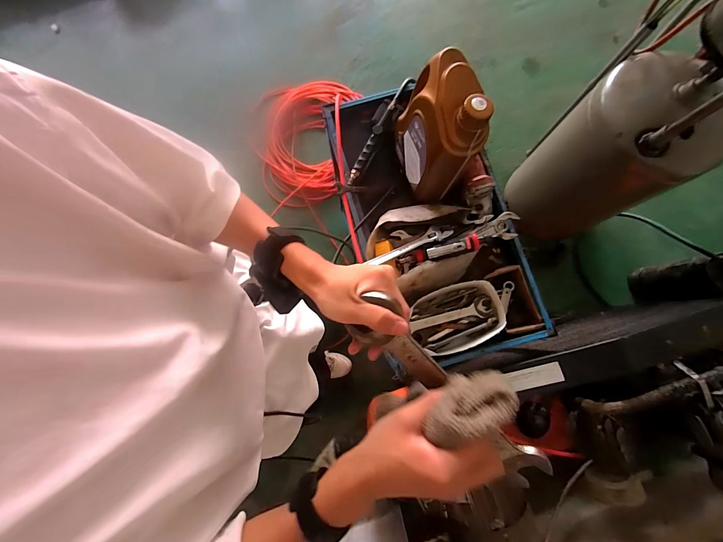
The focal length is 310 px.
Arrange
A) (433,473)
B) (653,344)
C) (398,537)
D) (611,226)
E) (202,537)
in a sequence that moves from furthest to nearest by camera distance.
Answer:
(611,226) > (398,537) > (653,344) > (202,537) > (433,473)

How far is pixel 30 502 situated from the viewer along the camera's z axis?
156 millimetres

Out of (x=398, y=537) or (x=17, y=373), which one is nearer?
(x=17, y=373)

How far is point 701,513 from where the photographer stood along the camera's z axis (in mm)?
734

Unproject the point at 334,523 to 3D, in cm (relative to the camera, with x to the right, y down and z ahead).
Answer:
(-2.4, 22.6, 27.8)

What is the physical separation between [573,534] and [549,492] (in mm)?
132

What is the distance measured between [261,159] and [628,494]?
1.683m

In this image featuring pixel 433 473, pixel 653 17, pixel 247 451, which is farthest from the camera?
pixel 653 17

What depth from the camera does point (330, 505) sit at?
0.277 meters

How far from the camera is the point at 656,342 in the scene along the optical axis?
66.4cm

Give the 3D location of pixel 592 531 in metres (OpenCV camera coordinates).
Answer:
(0.570, 0.643, 0.767)

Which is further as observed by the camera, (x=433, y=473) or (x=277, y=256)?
(x=277, y=256)

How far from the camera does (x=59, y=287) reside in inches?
7.38

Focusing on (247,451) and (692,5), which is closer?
(247,451)

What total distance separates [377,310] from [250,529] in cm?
25.8

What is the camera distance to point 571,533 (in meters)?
0.779

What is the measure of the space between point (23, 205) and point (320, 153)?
1.571 m

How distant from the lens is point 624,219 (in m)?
1.402

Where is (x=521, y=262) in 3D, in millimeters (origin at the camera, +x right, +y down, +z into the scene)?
(368, -20, 714)

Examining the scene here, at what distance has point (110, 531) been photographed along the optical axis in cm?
19.1

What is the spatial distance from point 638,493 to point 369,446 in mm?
749

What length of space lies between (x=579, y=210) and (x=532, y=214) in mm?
156

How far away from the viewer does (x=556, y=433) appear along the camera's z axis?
2.878 ft
